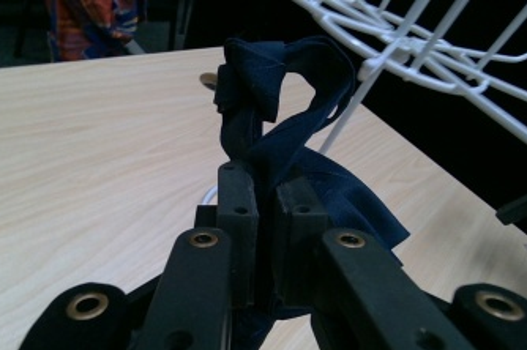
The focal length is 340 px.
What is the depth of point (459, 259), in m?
0.414
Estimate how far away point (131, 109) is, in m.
0.395
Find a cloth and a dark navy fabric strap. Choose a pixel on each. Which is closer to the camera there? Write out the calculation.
Cloth: at (92, 24), depth ~ 91.5 cm
Dark navy fabric strap: at (273, 153), depth ~ 10.1 cm
Depths: 10.1 < 91.5
Answer: dark navy fabric strap
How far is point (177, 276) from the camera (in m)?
0.064
